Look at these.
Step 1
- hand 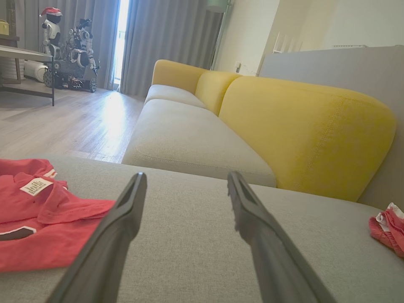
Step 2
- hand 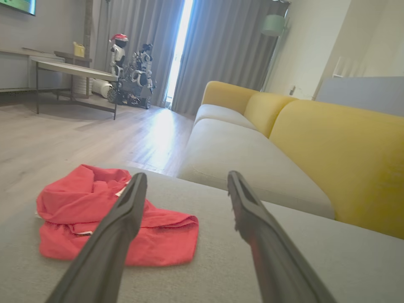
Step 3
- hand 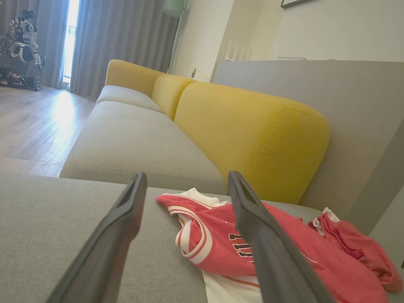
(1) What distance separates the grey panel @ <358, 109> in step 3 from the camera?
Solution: 0.77 m.
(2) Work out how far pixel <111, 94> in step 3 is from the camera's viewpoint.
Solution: 1.80 m.
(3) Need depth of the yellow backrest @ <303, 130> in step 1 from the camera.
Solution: 0.76 m.
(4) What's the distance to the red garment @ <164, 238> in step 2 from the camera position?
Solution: 0.30 m.
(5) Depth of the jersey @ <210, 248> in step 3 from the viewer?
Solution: 0.28 m.
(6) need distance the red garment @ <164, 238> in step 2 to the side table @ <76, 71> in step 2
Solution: 1.95 m.
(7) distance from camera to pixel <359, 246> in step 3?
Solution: 0.43 m.
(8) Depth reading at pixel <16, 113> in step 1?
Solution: 1.51 m.
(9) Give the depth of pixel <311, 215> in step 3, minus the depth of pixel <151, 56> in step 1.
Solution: -2.76 m.
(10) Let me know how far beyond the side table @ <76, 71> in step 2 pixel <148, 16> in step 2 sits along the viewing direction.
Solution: 1.66 m.
